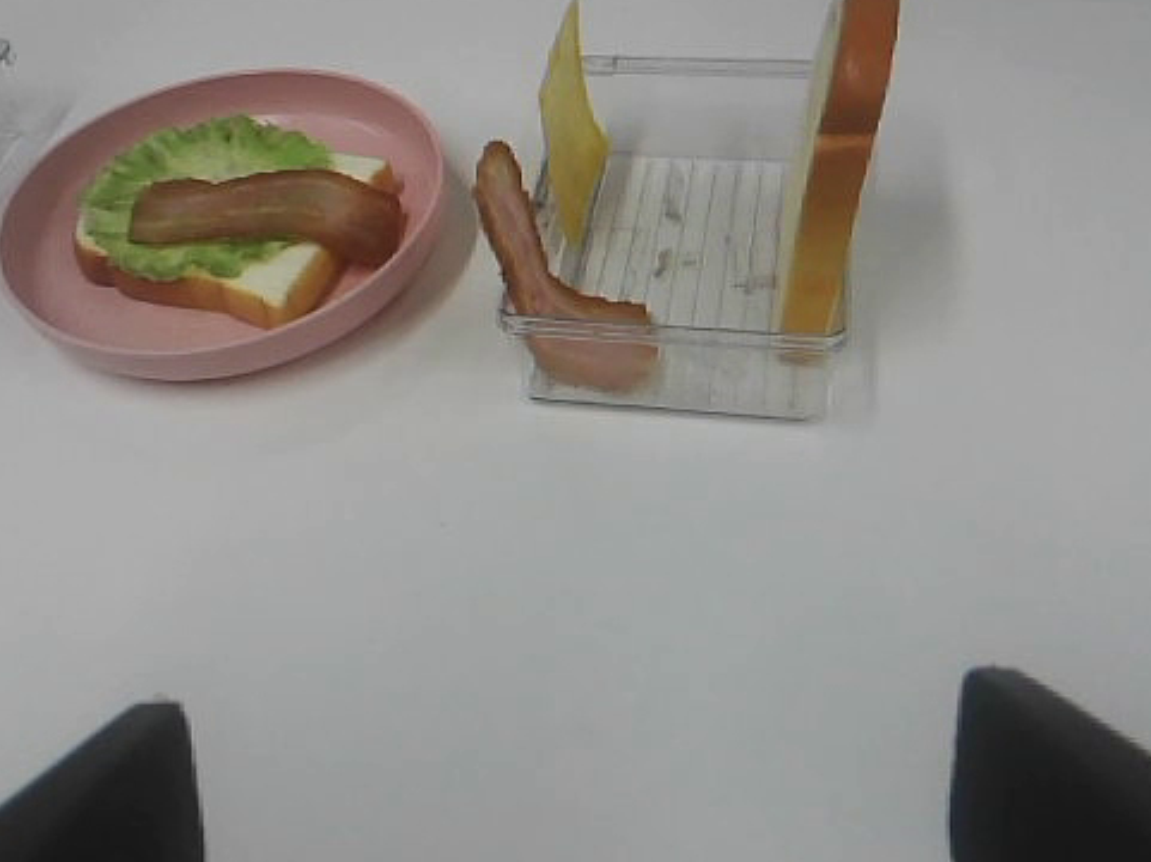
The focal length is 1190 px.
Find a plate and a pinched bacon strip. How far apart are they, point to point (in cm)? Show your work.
Plate: at (120, 334), depth: about 52.8 cm
Pinched bacon strip: at (324, 207), depth: about 53.4 cm
Offset in the image plane: about 10.5 cm
Depth offset = 53.4 - 52.8 = 0.6 cm
Straight-line distance = sqrt(offset in the image plane^2 + depth offset^2) = sqrt(10.5^2 + 0.6^2) = 10.5 cm
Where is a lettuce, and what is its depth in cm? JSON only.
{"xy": [223, 147], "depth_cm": 58.1}
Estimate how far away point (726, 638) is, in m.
0.41
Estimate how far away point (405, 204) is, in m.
0.57
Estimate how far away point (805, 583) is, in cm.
42.4
